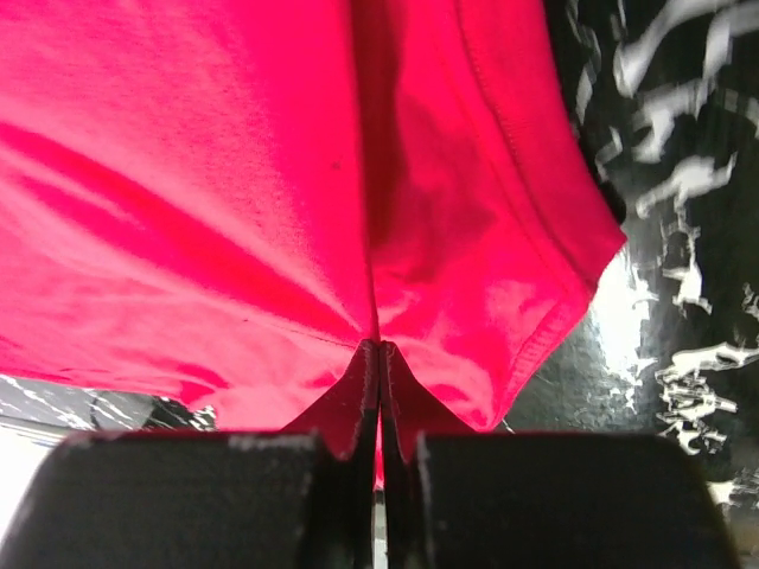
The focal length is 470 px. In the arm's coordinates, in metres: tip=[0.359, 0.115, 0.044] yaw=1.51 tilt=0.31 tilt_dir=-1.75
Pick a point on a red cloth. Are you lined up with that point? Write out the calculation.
Red cloth: pixel (249, 189)
Spot straight below the gripper: (405, 282)
Error right in the picture ≈ -0.056 m
Error up in the picture ≈ 0.029 m
Picture right, in the arm's axes = (cos(yaw), sin(yaw)) = (cos(1.51), sin(1.51)) = (0.061, 0.998)
Picture up, in the arm's axes = (-sin(yaw), cos(yaw)) = (-0.998, 0.061)
Move = error right · picture right + error up · picture up = -0.056 · (0.061, 0.998) + 0.029 · (-0.998, 0.061) = (-0.032, -0.054) m
Target = tip + move = (0.359, 0.115) + (-0.032, -0.054) = (0.327, 0.061) m
Distance to move = √((-0.032)² + (-0.054)²) = 0.063 m
Lined up (within 0.02 m)? 0.063 ≥ 0.02, so no
